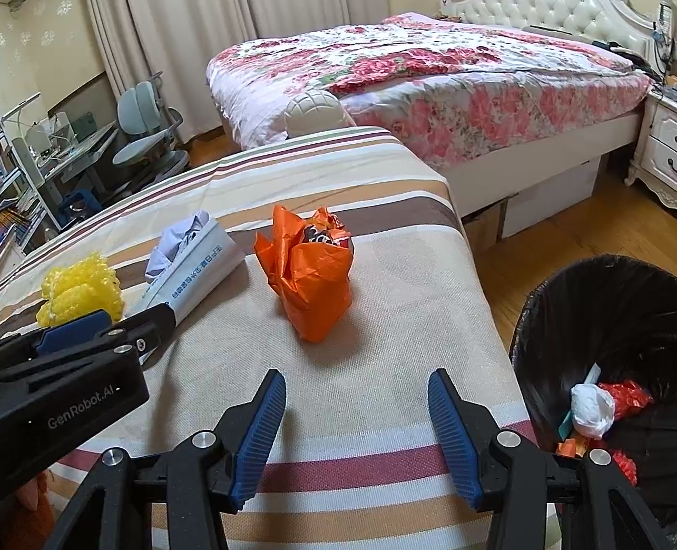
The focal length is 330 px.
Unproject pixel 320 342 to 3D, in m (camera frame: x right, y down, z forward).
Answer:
(-0.008, 0.030, 0.143)

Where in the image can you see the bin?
[635, 392]

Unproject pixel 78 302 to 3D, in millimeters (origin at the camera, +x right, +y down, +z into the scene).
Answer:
(-157, 13, 149)

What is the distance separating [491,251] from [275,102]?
0.823 meters

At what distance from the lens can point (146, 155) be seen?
5.932 feet

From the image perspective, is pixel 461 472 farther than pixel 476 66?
No

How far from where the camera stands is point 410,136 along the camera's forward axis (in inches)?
22.11

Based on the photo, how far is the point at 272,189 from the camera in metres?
0.253

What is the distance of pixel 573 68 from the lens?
0.649 metres

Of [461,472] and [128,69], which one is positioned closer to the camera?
[461,472]

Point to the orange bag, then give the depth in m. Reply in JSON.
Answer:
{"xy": [312, 281], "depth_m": 0.125}

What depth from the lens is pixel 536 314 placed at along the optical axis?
0.685 ft

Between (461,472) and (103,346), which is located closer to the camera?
(461,472)

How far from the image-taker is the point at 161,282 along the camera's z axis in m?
0.162

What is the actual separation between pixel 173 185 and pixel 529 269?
0.997 meters

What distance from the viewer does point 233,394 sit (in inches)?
5.16

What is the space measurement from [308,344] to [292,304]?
0.96 inches

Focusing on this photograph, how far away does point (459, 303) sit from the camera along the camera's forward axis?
14.4cm

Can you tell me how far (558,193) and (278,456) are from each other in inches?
50.14
